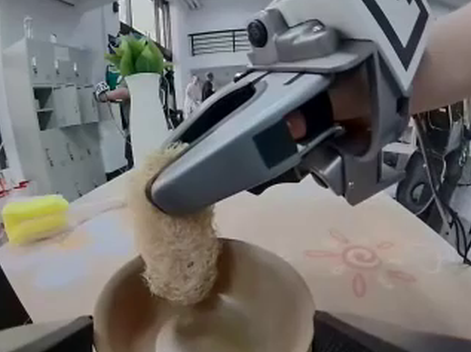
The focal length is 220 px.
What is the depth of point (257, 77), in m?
0.131
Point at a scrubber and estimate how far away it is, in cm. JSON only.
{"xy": [179, 248], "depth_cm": 13.0}
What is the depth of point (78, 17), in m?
2.367
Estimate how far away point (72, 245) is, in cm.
26.0
